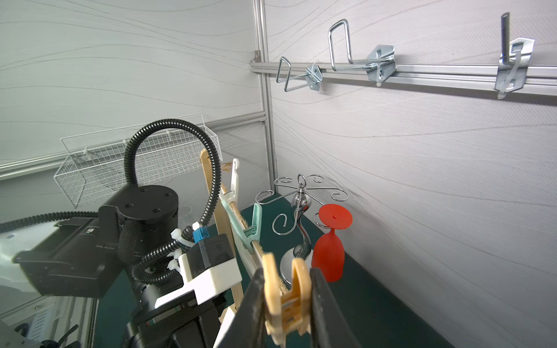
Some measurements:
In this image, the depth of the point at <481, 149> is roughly 33.9 centimetres.
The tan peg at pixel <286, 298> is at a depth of 7.5 centimetres.
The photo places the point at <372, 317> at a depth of 54.7 centimetres.
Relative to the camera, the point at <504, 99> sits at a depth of 30.0 centimetres.
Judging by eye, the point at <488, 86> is 27.7 centimetres from the camera.
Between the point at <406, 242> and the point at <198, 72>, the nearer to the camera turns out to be the point at <406, 242>.
